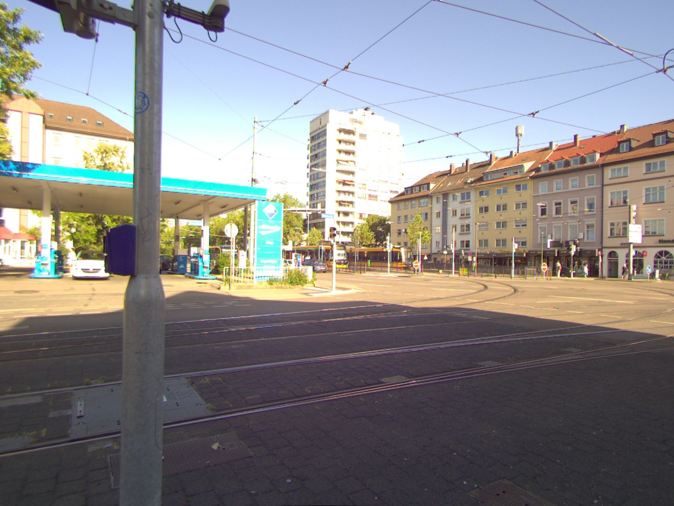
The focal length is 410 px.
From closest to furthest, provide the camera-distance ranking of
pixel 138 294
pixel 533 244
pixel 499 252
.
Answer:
pixel 138 294
pixel 533 244
pixel 499 252

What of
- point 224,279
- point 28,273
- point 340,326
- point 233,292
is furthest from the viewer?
point 28,273

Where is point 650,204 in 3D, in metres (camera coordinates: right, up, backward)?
(37.70, 5.60, -51.13)

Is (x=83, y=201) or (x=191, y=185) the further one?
(x=83, y=201)

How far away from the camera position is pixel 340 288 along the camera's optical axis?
19233 mm

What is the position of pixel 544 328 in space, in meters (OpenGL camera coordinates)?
(4.17, -1.46, -8.47)

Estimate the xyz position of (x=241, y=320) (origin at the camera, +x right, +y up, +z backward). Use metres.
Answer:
(-2.03, -1.37, -8.69)

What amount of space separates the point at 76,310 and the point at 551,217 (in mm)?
63973

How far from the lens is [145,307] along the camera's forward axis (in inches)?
443

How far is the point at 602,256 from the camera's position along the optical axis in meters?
55.7

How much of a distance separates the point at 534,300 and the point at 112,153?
5130 cm

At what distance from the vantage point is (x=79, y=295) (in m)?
13.8

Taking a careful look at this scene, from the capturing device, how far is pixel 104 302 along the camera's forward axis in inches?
507

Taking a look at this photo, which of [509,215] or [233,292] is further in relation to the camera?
[509,215]

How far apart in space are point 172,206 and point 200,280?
11408 millimetres

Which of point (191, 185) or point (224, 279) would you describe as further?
point (191, 185)

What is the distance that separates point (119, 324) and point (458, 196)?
244ft

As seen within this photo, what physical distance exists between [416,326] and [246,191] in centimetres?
1741

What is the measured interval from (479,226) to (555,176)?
577 inches

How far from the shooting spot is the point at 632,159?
173 ft

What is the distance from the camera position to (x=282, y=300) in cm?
1320

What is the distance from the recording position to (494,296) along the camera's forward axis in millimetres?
15460

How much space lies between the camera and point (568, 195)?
195ft
